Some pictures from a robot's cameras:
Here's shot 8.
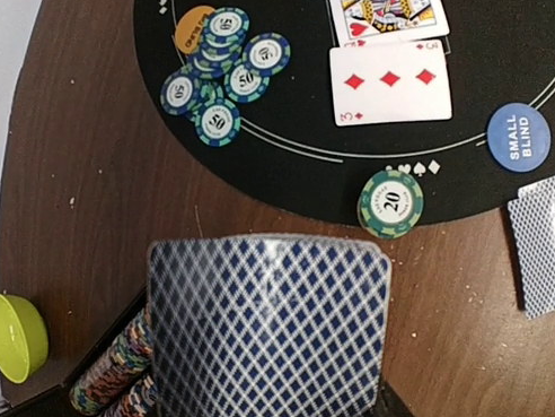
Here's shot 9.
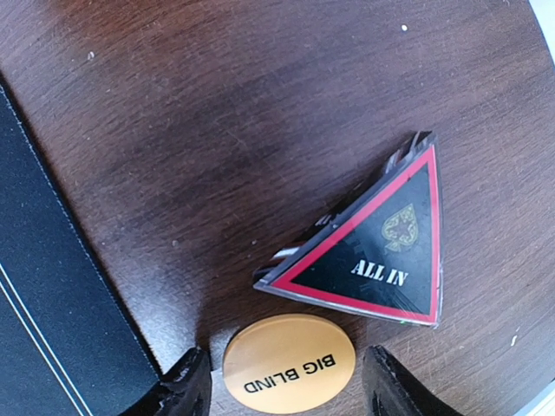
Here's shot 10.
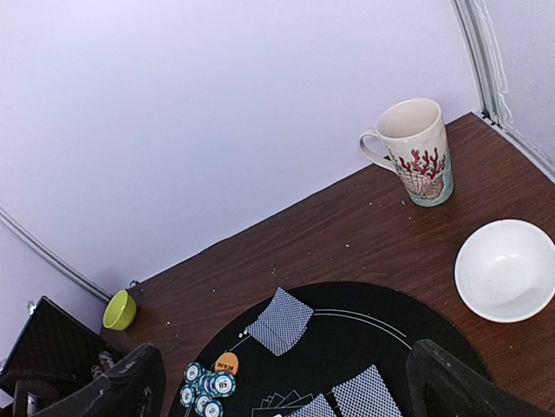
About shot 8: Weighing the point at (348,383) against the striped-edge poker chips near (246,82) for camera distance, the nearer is the point at (348,383).
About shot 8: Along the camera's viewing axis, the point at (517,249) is 23.0 cm out.
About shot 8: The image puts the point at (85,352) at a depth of 37.3 cm.
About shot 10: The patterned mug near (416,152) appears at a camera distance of 33.2 cm.
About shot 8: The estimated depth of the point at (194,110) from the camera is 30.5 cm.
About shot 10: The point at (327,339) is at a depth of 35.6 cm.
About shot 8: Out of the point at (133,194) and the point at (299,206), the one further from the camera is the point at (133,194).
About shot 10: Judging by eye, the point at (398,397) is 25.6 cm from the camera.
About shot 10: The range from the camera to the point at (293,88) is 46.3 cm.
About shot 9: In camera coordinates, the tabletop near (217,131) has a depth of 7.9 cm.
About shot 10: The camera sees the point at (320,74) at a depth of 44.8 cm.
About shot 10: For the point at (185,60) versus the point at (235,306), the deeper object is the point at (235,306).
